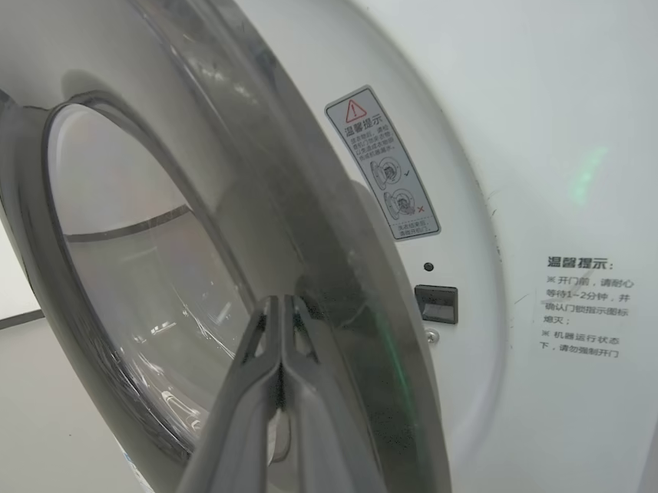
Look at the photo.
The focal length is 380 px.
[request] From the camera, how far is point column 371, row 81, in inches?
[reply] Roughly 7.5in.
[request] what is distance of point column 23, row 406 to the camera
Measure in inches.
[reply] The camera is 35.7in from point column 23, row 406.
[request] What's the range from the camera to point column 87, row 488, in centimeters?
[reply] 66.7cm or so.
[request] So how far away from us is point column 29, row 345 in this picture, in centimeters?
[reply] Depth: 119.2cm.
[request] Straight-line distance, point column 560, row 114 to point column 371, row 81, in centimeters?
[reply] Roughly 8.2cm in a straight line.
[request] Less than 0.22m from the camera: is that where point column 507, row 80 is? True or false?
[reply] True
